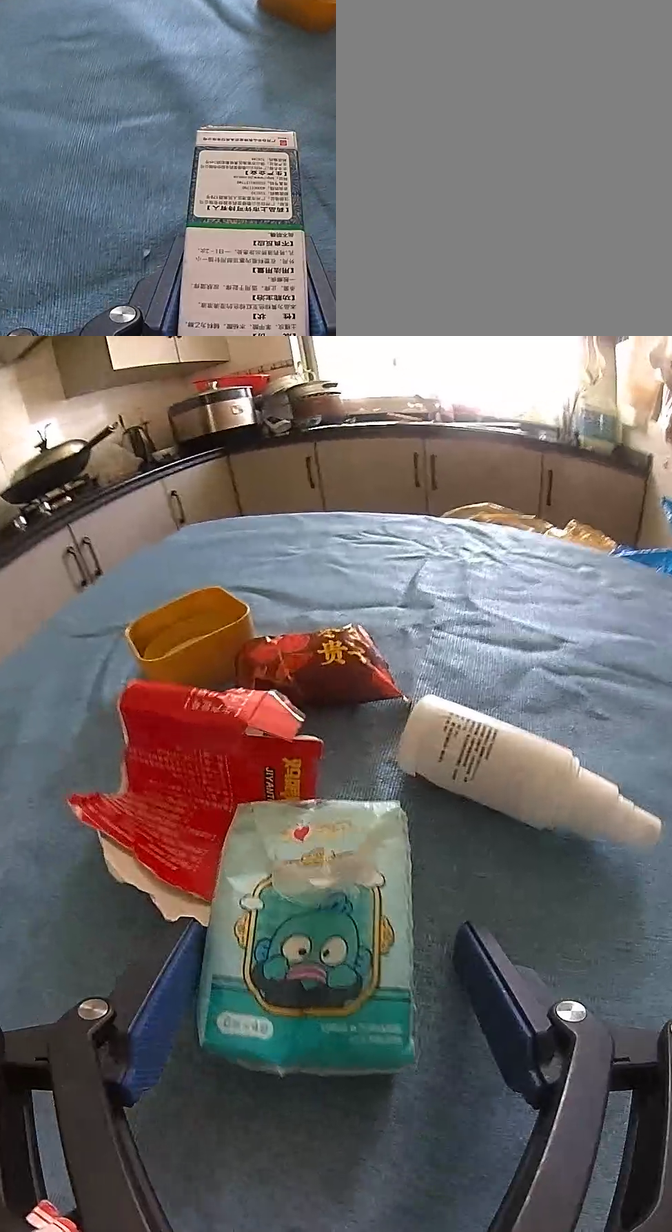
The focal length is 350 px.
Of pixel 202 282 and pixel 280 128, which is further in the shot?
pixel 280 128

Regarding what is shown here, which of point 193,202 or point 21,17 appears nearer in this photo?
point 193,202

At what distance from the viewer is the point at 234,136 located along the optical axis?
4.42 inches

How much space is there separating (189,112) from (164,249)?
0.074m

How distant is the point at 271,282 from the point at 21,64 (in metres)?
0.186

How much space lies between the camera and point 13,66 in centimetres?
19.4

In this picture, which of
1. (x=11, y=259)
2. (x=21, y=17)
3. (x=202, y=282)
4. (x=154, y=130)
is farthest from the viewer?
(x=21, y=17)

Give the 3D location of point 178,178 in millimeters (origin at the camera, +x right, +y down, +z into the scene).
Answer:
(5, 5, 157)

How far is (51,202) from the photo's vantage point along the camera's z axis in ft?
0.490

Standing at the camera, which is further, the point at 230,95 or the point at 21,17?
the point at 21,17

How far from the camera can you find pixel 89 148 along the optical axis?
16.5 cm

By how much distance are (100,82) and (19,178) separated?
6.9cm

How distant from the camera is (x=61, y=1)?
23.2 cm

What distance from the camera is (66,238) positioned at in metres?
0.141

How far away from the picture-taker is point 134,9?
0.741 ft

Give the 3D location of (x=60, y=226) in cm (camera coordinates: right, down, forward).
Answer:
(-4.7, 2.5, 14.4)

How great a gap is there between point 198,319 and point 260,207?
37 millimetres

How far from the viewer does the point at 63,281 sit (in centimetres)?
13.2

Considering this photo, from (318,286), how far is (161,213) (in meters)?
0.079

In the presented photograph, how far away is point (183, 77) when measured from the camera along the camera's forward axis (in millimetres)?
191

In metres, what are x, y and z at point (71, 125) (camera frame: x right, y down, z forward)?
(-0.049, -0.021, 0.172)

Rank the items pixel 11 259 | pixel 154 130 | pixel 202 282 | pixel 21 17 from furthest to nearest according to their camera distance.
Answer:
pixel 21 17 → pixel 154 130 → pixel 11 259 → pixel 202 282

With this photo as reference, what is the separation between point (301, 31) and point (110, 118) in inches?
5.87
